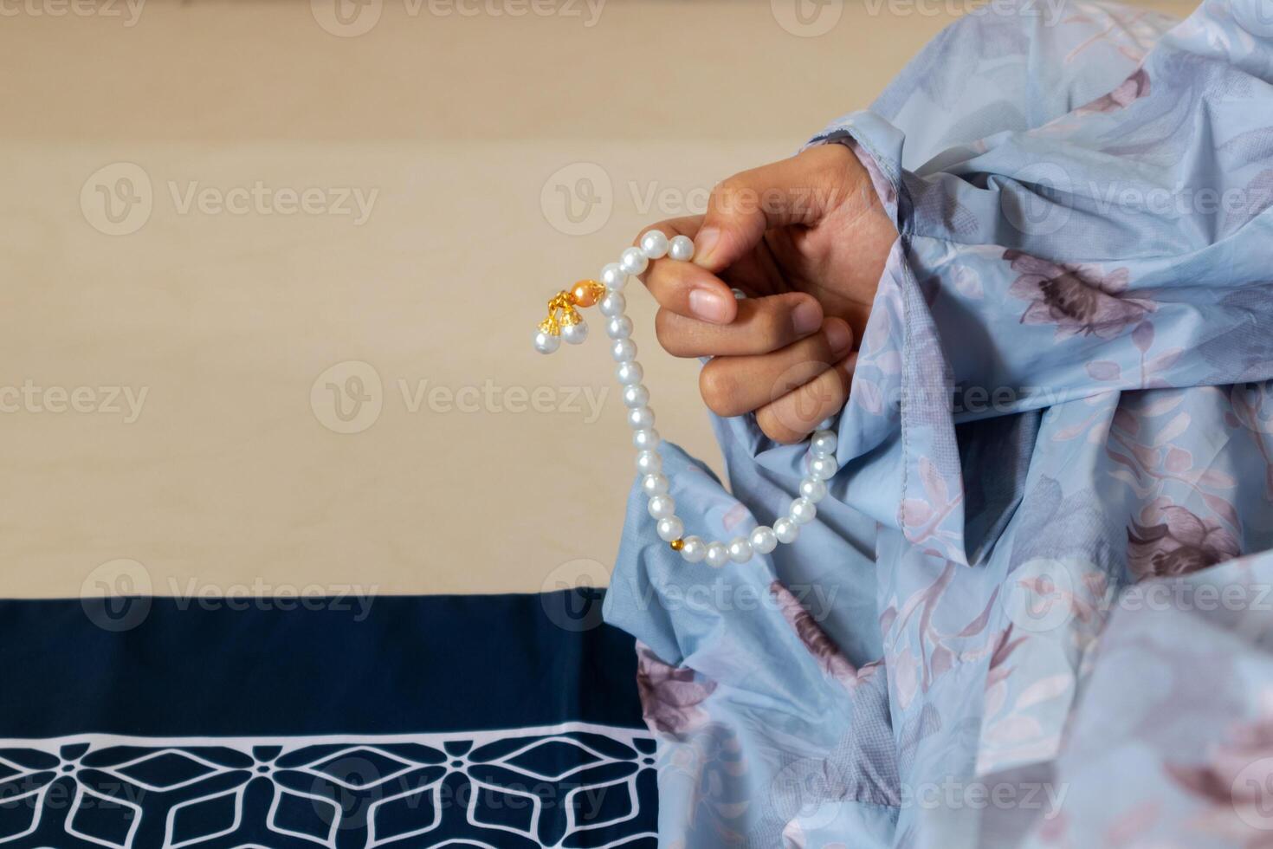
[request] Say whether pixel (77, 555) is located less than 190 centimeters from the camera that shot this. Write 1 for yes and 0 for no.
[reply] 1
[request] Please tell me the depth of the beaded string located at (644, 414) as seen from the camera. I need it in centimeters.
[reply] 62.2 centimeters.
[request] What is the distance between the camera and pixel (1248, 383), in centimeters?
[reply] Looks like 55.9 centimeters.
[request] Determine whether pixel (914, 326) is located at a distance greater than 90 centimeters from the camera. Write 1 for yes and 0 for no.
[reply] 0
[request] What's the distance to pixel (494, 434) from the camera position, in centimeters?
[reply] Estimated at 87.6 centimeters.
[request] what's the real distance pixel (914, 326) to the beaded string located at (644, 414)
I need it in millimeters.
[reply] Looks like 114 millimeters.
